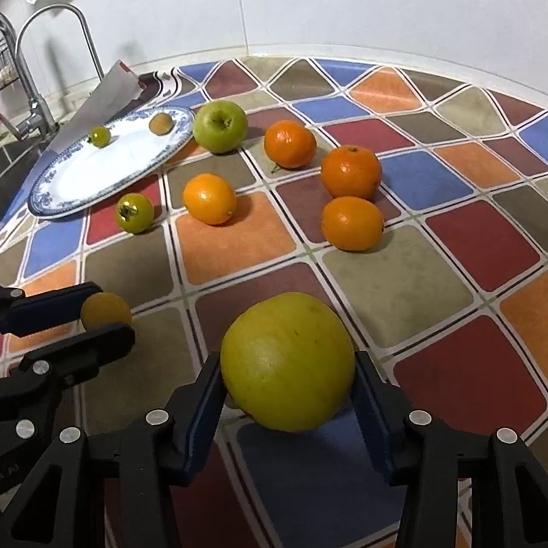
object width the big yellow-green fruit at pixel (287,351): 45 millimetres
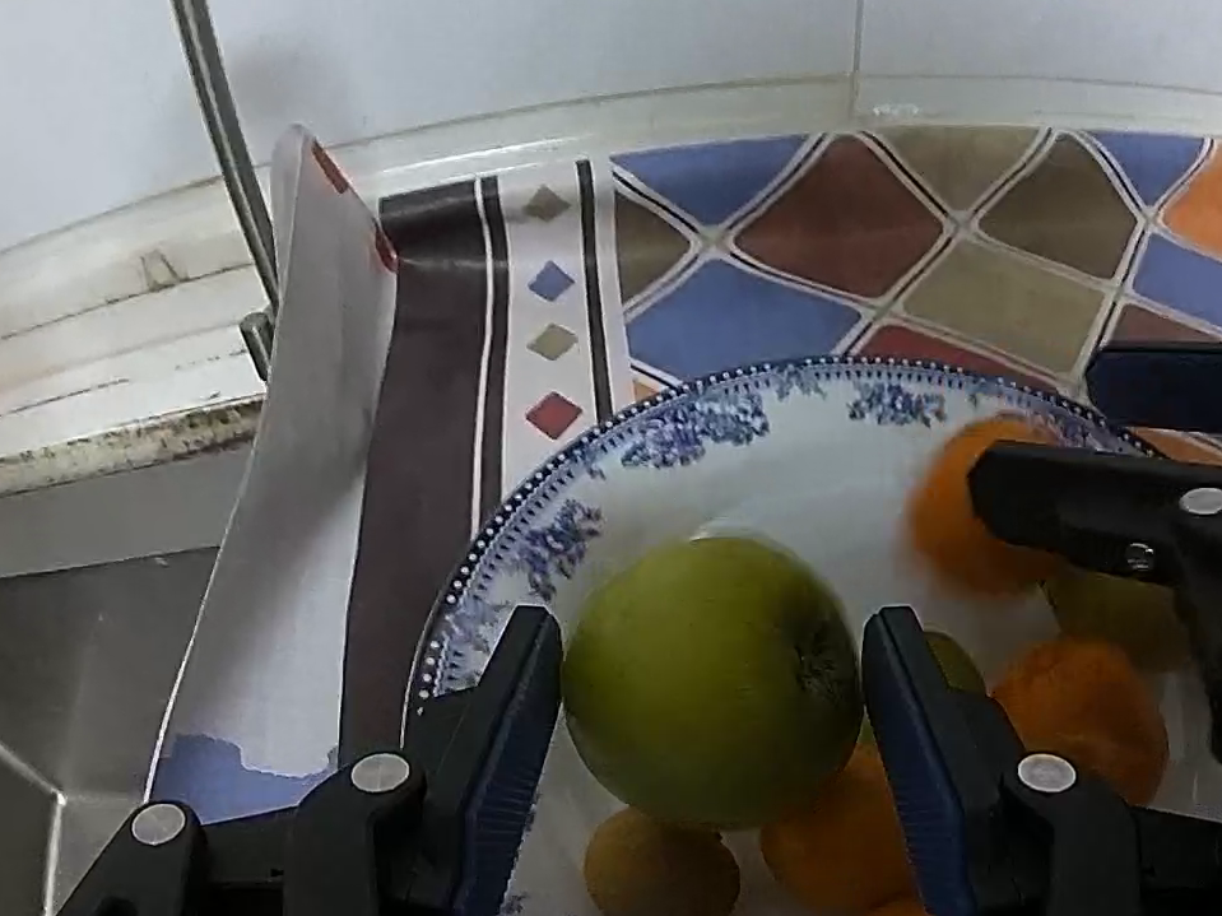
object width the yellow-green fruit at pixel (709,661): 43 millimetres
